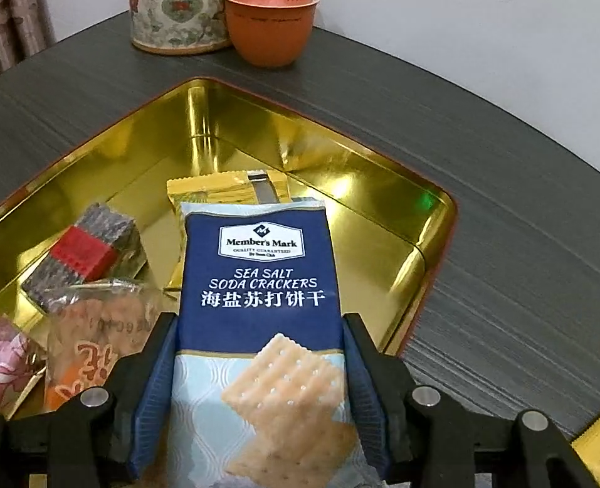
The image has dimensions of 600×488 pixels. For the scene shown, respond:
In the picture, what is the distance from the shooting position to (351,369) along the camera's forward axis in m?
0.103

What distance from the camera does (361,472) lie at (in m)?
0.091

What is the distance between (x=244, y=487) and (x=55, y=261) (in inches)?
4.87

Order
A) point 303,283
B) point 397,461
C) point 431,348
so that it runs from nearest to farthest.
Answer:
point 397,461 → point 303,283 → point 431,348

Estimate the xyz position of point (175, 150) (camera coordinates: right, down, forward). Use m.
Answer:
(-0.081, -0.061, 0.237)

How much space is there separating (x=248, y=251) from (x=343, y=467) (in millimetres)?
72

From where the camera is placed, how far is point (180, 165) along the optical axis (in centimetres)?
23.4

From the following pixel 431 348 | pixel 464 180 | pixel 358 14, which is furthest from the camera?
pixel 358 14

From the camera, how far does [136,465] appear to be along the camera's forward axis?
0.064m

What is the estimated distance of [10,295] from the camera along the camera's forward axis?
162 mm

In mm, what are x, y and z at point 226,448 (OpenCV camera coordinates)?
(-18, 53, 88)

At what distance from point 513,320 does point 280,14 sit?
278 mm

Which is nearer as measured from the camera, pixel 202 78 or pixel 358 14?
pixel 202 78

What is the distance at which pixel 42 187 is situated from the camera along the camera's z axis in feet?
0.524

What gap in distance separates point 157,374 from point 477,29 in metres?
0.389

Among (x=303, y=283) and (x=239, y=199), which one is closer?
(x=303, y=283)

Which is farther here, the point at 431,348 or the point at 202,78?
the point at 202,78

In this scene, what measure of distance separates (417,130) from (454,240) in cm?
11.2

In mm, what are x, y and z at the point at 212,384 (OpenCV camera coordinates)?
(-23, 38, 98)

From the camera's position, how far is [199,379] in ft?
0.322

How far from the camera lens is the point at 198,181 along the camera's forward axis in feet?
0.680

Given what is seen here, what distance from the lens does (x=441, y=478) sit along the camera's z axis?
0.056 meters

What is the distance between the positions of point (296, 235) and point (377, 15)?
1.122 ft
